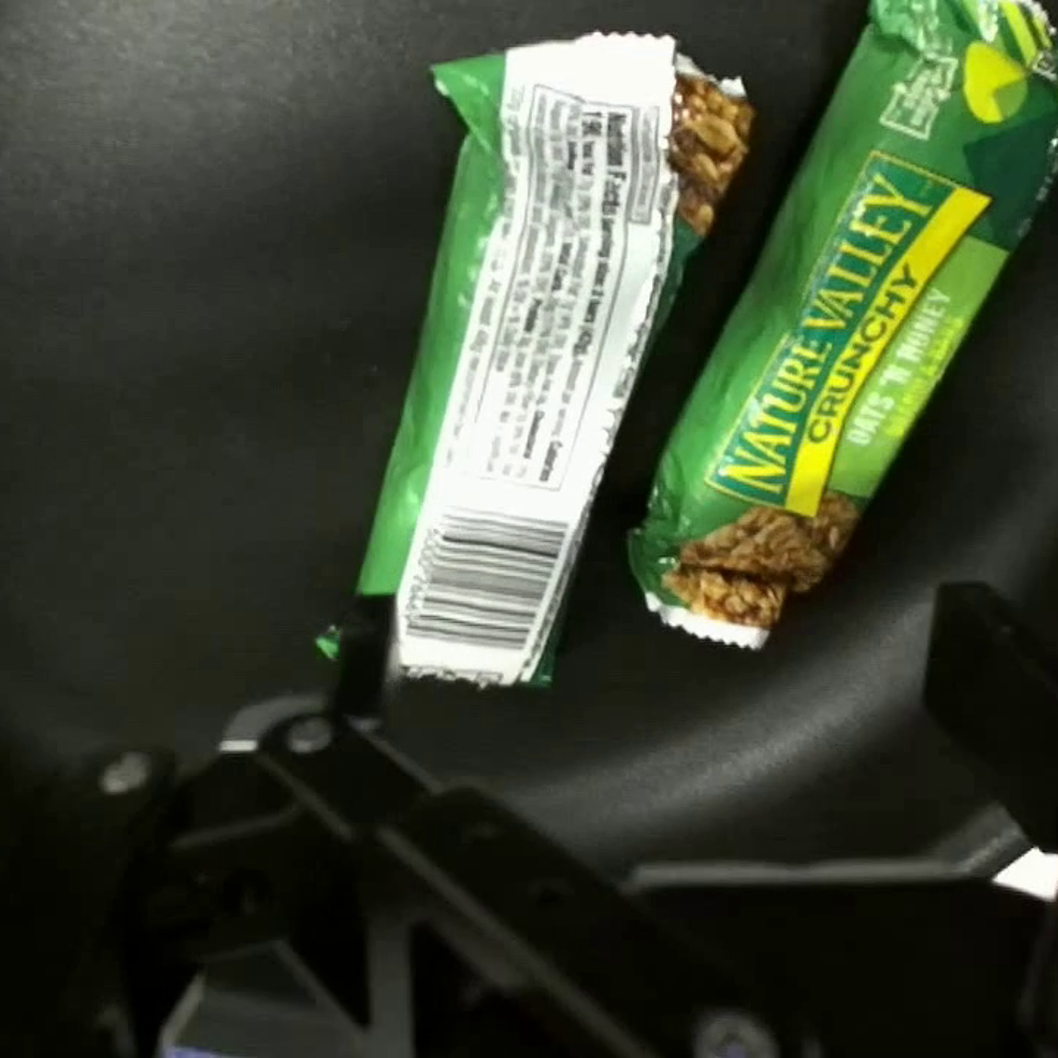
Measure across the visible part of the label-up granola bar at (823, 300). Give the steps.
True size ≈ 4.1 cm
Opposite edges: (755, 269), (951, 359)
Apparent size = sqrt((951 - 755)^2 + (359 - 269)^2) = 216 px
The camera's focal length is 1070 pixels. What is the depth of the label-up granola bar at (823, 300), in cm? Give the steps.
Distance from the camera = focal length * true size / apparent size = 1070 * 4.1 / 216 = 20.3 cm
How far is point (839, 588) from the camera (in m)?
0.249
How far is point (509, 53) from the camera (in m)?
0.182
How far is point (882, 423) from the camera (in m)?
0.208
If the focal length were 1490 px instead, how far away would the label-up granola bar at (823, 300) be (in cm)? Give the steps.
Distance from the camera = focal length * true size / apparent size = 1490 * 4.1 / 216 = 28.3 cm
